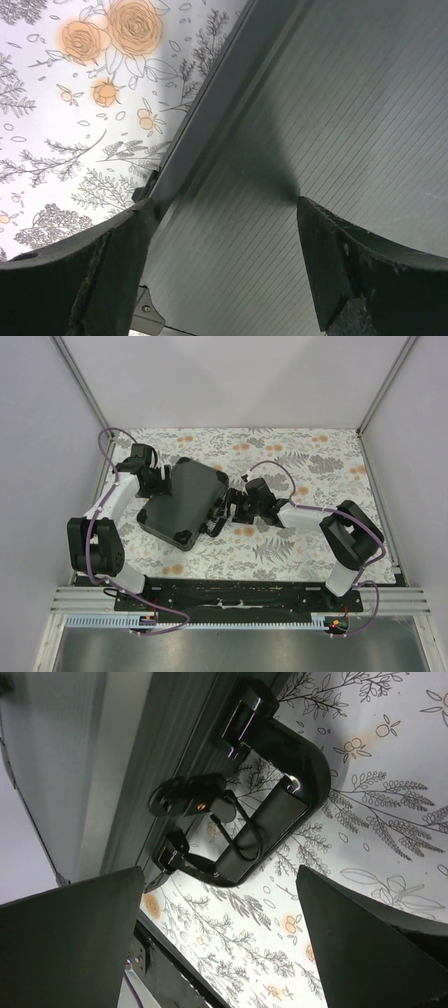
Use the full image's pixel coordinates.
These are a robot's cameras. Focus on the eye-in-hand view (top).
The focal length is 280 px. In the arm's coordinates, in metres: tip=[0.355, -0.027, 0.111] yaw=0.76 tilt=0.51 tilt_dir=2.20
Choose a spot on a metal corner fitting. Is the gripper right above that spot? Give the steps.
Metal corner fitting: pixel (147, 311)
Going straight down, the gripper lands at: (224, 205)
Offset right in the image ≈ -0.049 m
Offset up in the image ≈ -0.073 m
Image right, in the arm's axes = (cos(yaw), sin(yaw)) = (cos(0.76), sin(0.76)) = (0.725, 0.689)
Image up, in the arm's axes = (-sin(yaw), cos(yaw)) = (-0.689, 0.725)
Move = offset right * image right + offset up * image up = -0.049 * (0.725, 0.689) + (-0.073) * (-0.689, 0.725) = (0.015, -0.087) m
Target = tip + move = (0.355, -0.027) + (0.015, -0.087) = (0.370, -0.114) m
Length of the move = sqrt(0.015^2 + (-0.087)^2) = 0.088 m
Lined up (within 0.02 m)? 0.088 >= 0.02, so no
